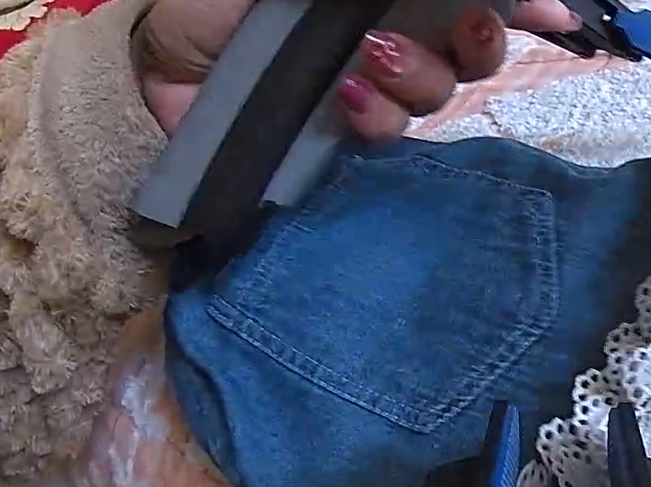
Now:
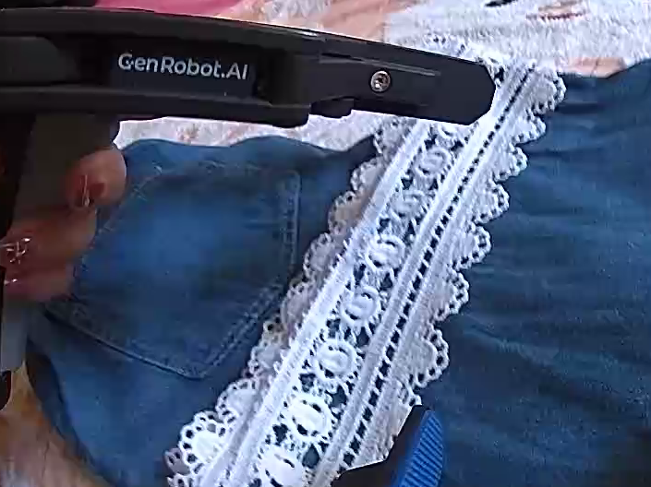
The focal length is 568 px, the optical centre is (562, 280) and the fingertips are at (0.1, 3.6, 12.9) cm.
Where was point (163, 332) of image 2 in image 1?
[369, 365]
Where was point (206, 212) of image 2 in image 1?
[426, 222]
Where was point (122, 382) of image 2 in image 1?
[312, 419]
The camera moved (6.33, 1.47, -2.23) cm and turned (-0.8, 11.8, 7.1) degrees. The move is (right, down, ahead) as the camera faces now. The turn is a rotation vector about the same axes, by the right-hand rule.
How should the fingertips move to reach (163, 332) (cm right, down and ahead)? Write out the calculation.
In image 1: (369, 365)
Lens distortion: too large to triangulate
Depth by eye ≈ 18.4 cm
Right of the camera ≈ -15.8 cm
Down from the camera ≈ 2.1 cm
From the fingertips = (right, down, depth) − fingertips = (-15.8, 2.1, 18.4) − (0.1, 3.6, 12.9) = (-15.9, -1.5, 5.5) cm
Would the fingertips close on that exact spot? no
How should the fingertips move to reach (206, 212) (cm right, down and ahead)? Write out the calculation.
In image 1: (426, 222)
Lens distortion: too large to triangulate
Depth by eye ≈ 21.5 cm
Right of the camera ≈ -15.8 cm
Down from the camera ≈ -3.0 cm
From the fingertips = (right, down, depth) − fingertips = (-15.8, -3.0, 21.5) − (0.1, 3.6, 12.9) = (-15.9, -6.6, 8.6) cm
Would the fingertips close on that exact spot? no
